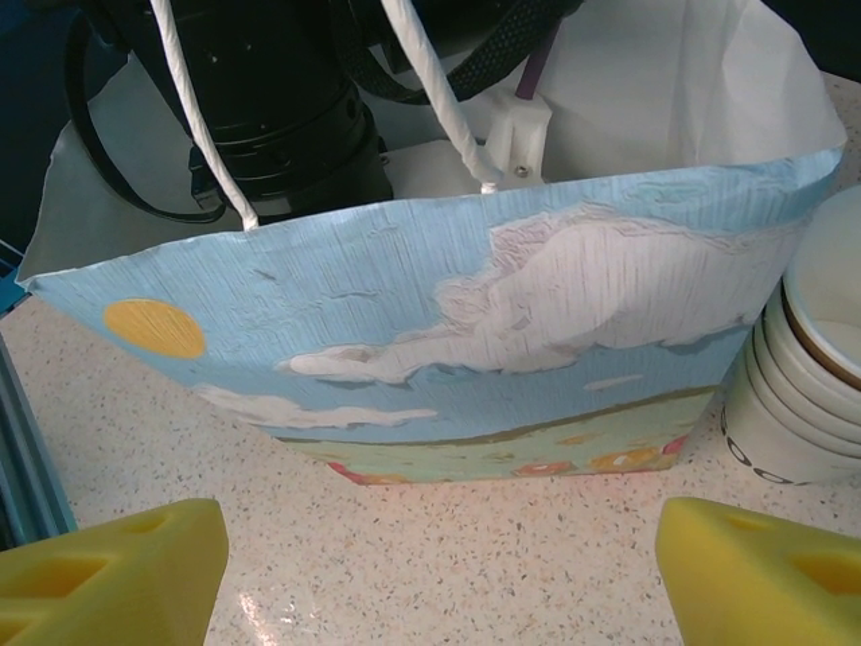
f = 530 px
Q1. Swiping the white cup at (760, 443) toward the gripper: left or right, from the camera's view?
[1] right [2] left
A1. [2]

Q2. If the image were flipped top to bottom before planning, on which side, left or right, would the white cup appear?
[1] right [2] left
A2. [1]

